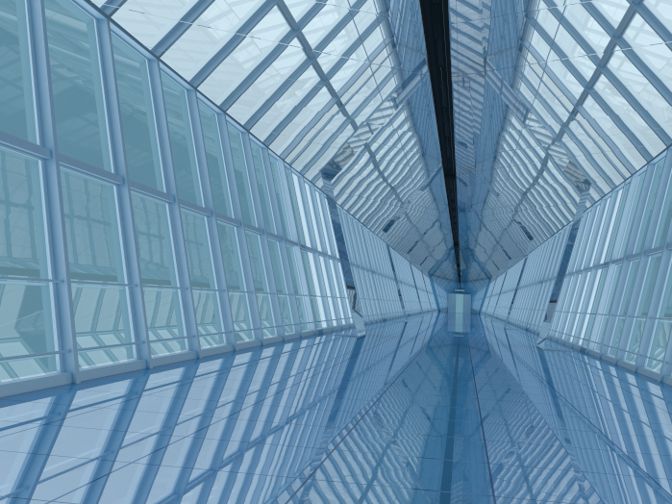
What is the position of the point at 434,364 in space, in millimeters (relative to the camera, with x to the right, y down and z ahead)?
(1631, 1757, 14450)

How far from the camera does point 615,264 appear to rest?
21361 millimetres

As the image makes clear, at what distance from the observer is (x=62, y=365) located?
873 cm

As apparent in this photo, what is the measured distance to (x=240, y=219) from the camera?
55.3 ft

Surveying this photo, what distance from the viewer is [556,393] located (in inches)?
420

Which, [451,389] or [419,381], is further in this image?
[419,381]

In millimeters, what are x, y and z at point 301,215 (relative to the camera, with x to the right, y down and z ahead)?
(-962, -1021, 23302)

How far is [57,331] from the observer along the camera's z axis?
28.6 feet

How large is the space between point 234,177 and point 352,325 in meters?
7.33

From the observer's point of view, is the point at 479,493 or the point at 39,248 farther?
the point at 39,248

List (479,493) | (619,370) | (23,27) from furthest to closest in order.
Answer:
(23,27) → (619,370) → (479,493)

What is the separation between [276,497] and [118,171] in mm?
7257

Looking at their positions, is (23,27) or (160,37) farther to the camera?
(23,27)

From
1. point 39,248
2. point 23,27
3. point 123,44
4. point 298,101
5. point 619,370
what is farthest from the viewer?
point 23,27

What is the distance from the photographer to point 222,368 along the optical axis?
11.2 metres

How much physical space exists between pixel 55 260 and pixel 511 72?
5.60 metres

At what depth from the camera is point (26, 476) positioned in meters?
4.65

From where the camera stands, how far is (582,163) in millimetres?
18200

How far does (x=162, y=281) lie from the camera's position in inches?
1161

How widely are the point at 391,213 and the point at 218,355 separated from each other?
59.1ft

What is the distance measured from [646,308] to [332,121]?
17984 millimetres

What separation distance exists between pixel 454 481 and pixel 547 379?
7.99 metres

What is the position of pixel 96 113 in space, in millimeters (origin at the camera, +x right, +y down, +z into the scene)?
(-10212, -5817, 34787)
